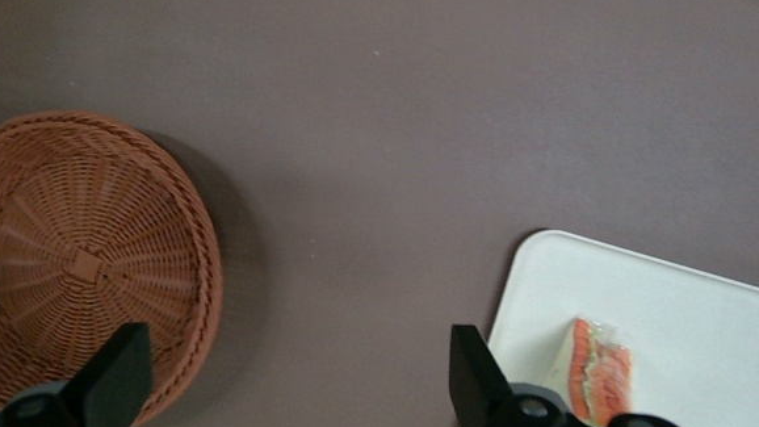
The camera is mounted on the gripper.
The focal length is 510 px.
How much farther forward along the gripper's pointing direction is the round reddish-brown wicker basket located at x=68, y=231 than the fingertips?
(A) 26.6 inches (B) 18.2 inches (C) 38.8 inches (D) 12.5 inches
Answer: (D) 12.5 inches
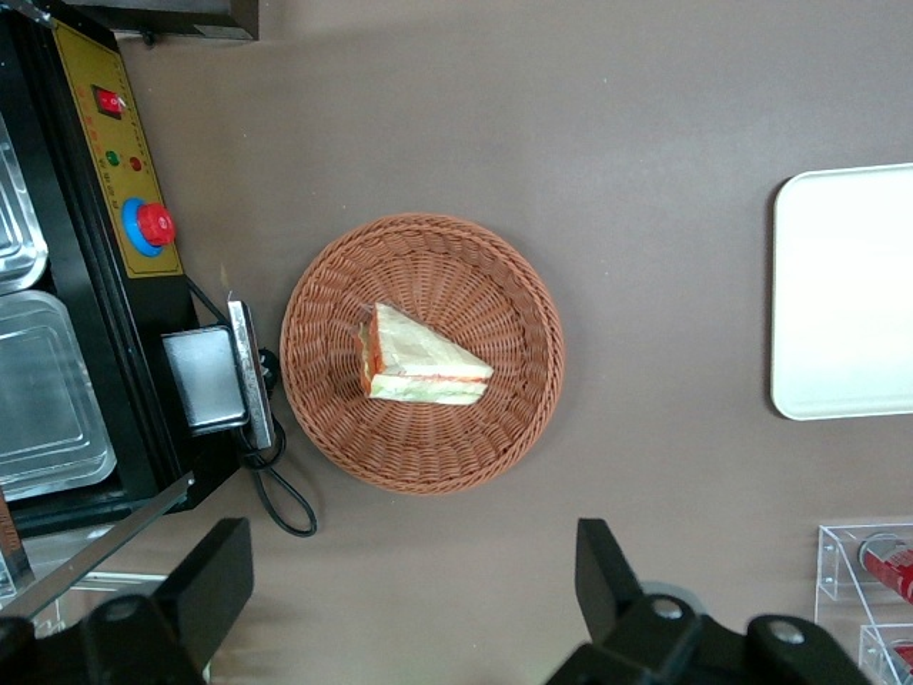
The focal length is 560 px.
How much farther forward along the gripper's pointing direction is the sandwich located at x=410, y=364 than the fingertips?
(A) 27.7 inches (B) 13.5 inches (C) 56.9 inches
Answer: (B) 13.5 inches
